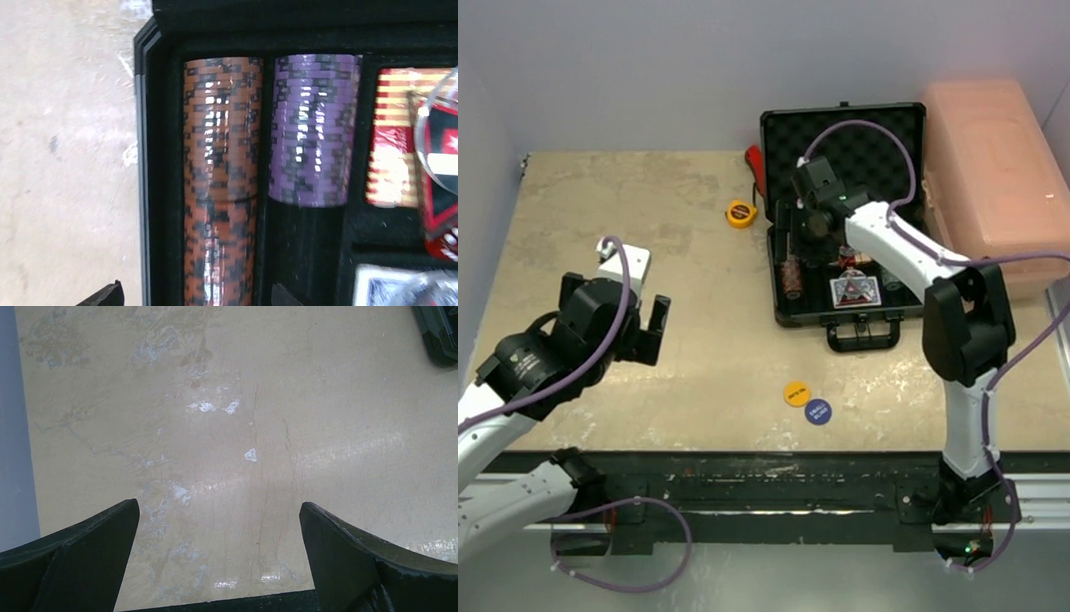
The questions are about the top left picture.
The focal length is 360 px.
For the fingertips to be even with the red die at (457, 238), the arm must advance 0.032 metres.
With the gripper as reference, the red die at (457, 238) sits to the right.
